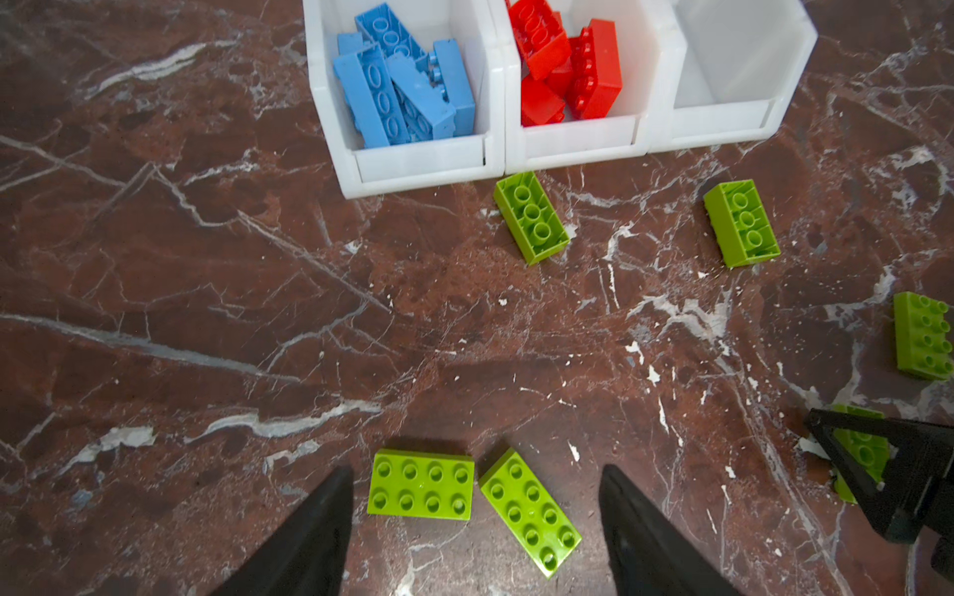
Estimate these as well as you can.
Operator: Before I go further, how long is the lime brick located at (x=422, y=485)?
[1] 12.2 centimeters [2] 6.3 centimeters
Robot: [2] 6.3 centimeters
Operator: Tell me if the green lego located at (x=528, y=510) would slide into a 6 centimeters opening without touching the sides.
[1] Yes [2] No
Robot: [1] Yes
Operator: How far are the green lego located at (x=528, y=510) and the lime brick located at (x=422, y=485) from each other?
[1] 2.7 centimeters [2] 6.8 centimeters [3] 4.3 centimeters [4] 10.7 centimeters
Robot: [2] 6.8 centimeters
